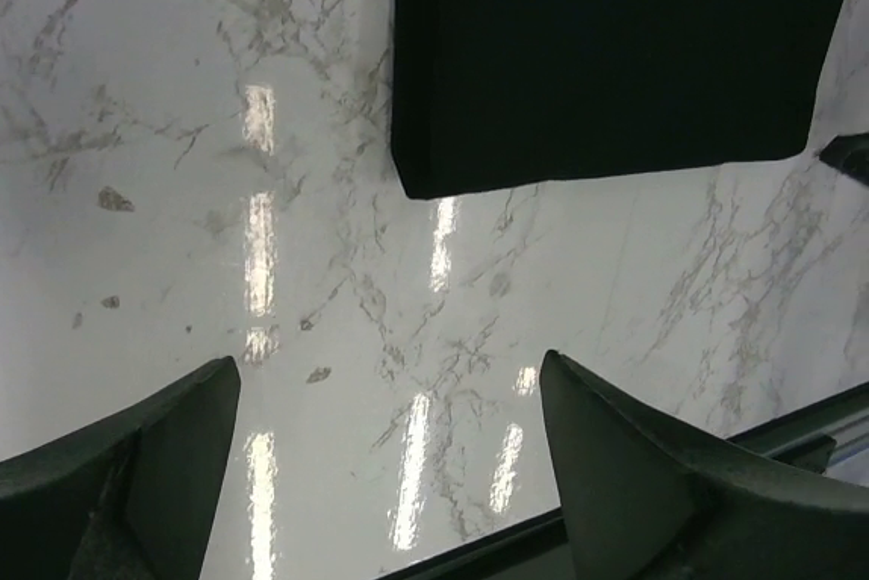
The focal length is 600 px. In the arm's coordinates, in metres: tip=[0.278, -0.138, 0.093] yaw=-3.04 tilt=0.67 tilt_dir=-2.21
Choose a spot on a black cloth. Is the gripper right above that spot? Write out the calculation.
Black cloth: pixel (604, 52)
Going straight down, the gripper lands at: (280, 269)
Gap right in the picture ≈ 0.139 m
Gap up in the picture ≈ 0.073 m
Picture right, in the arm's axes = (cos(yaw), sin(yaw)) = (cos(-3.04), sin(-3.04)) = (-0.995, -0.101)
Picture up, in the arm's axes = (-sin(yaw), cos(yaw)) = (0.101, -0.995)
Move = gap right × picture right + gap up × picture up = 0.139 × (-0.995, -0.101) + 0.073 × (0.101, -0.995) = (-0.131, -0.087) m
New position = tip + move = (0.278, -0.138) + (-0.131, -0.087) = (0.147, -0.225) m
Distance to move = √((-0.131)² + (-0.087)²) = 0.157 m
Lined up (within 0.02 m)? 0.157 ≥ 0.02, so no
